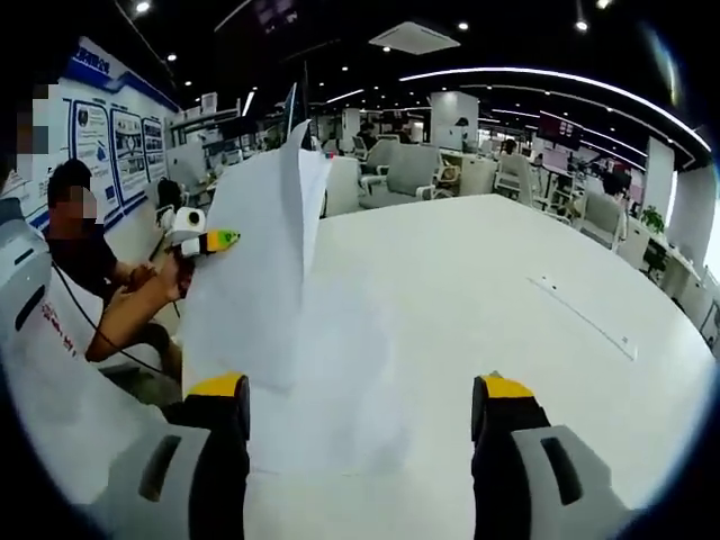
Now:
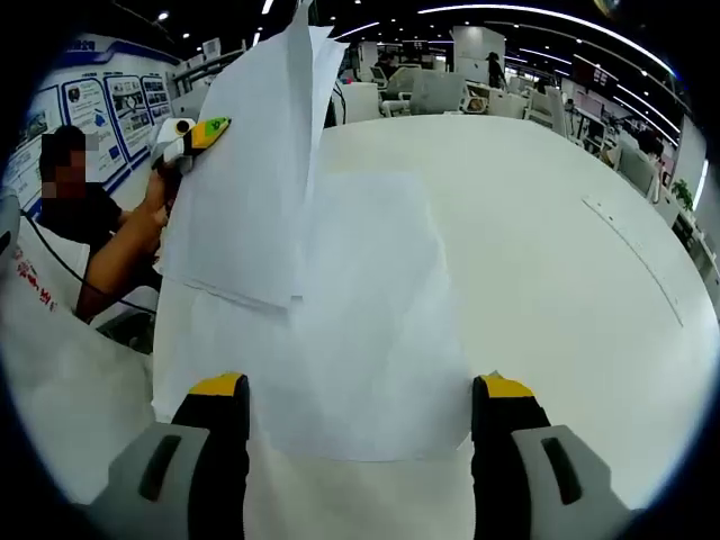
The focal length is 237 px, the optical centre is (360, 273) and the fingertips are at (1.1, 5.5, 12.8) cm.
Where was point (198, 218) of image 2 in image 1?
[212, 309]
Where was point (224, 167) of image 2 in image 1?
[233, 270]
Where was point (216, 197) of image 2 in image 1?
[227, 295]
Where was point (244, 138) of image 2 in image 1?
[250, 250]
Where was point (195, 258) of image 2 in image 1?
[212, 341]
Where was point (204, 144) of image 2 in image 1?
[217, 249]
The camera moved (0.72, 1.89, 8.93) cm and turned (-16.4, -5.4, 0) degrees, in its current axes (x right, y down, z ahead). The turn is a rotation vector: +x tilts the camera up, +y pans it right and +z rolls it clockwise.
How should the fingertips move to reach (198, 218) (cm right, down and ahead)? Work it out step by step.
Match in image 1: (212, 309)
Lens distortion: too large to triangulate
Depth ≈ 19.7 cm
Right of the camera ≈ -16.6 cm
Down from the camera ≈ -5.6 cm
Offset = (right, down, depth) - fingertips = (-16.6, -5.6, 19.7) - (1.1, 5.5, 12.8) = (-17.7, -11.1, 6.9) cm
Between the fingers? no
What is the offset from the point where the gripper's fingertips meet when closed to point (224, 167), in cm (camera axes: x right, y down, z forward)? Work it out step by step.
Match in image 1: (233, 270)
Lens distortion: too large to triangulate
Depth ≈ 18.6 cm
Right of the camera ≈ -13.3 cm
Down from the camera ≈ -10.3 cm
Offset = (right, down, depth) - fingertips = (-13.3, -10.3, 18.6) - (1.1, 5.5, 12.8) = (-14.4, -15.8, 5.8) cm
Between the fingers? no
